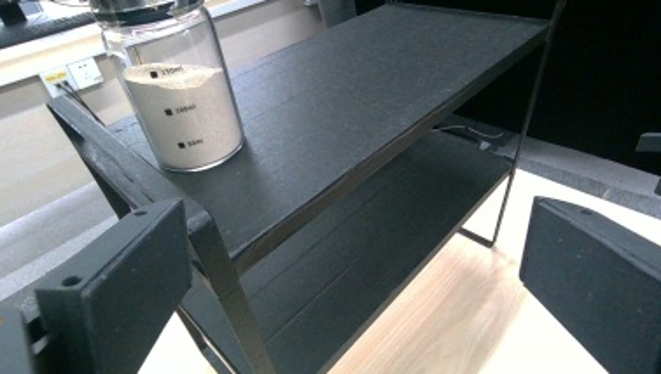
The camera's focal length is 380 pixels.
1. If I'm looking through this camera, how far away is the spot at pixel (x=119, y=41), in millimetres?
170 mm
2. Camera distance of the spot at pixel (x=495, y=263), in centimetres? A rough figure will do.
54 cm
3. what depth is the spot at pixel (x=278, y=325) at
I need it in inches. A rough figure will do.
12 in
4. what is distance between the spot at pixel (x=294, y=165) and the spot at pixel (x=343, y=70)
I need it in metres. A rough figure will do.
0.14 m
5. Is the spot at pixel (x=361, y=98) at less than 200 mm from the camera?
no
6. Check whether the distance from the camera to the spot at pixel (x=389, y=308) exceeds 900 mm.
no
